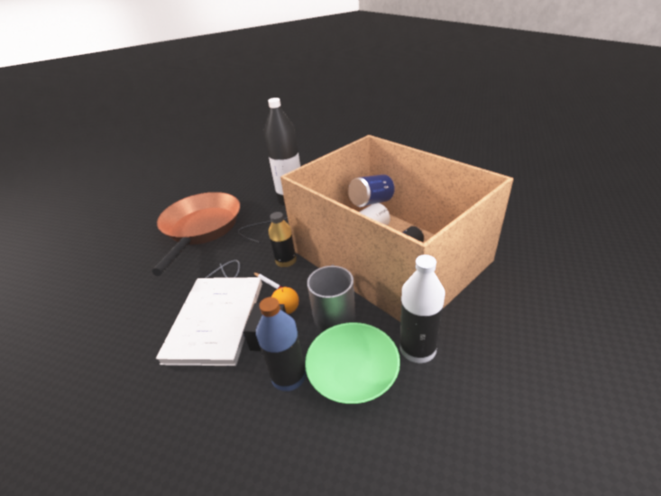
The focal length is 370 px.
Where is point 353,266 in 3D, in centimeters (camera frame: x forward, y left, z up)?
(80.1, -5.0, -4.0)

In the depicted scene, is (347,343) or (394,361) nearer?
(394,361)

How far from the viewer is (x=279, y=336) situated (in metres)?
0.58

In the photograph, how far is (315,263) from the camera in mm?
933

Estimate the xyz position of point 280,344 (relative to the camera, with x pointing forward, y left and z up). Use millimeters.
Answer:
(588, 80, -154)

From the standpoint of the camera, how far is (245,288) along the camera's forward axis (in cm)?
86.2

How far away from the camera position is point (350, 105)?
1900mm

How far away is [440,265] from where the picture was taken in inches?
26.95

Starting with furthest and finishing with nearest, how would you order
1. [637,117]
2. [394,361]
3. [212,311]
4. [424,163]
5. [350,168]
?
[637,117]
[350,168]
[424,163]
[212,311]
[394,361]

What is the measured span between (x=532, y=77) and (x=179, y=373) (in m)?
2.24

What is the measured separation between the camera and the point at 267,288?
88.6 cm

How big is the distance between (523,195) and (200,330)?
0.97 m

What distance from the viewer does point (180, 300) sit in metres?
0.88

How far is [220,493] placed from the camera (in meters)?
0.55

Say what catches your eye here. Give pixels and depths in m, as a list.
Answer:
- can [371, 189]: 0.922 m
- bottle [280, 346]: 0.591 m
- mug [332, 306]: 0.712 m

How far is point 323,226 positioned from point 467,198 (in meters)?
0.34

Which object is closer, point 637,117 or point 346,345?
point 346,345

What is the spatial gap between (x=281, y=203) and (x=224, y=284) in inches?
15.36
